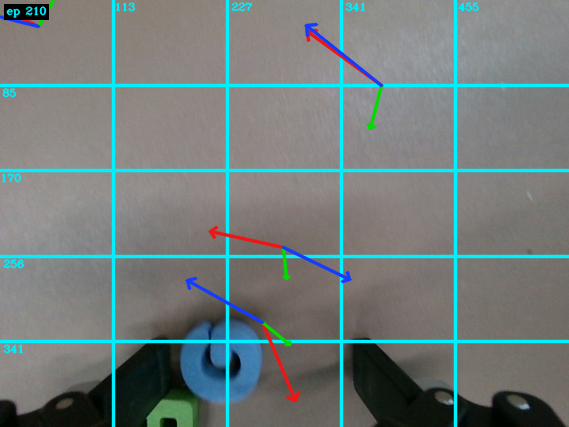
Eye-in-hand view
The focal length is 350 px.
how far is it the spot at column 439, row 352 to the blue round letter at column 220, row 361 approximately 0.086m
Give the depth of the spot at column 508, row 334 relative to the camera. approximately 0.135m
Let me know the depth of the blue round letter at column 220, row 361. approximately 0.132m
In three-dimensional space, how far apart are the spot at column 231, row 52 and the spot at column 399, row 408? approximately 0.131m
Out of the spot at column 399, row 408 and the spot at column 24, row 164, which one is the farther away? the spot at column 24, row 164
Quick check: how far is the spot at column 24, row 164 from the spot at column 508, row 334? approximately 0.202m
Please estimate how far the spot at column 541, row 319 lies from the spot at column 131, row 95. approximately 0.181m
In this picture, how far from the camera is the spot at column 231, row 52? approximately 0.127m
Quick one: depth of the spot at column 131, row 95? approximately 0.130m
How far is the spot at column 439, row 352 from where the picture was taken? approximately 0.136m
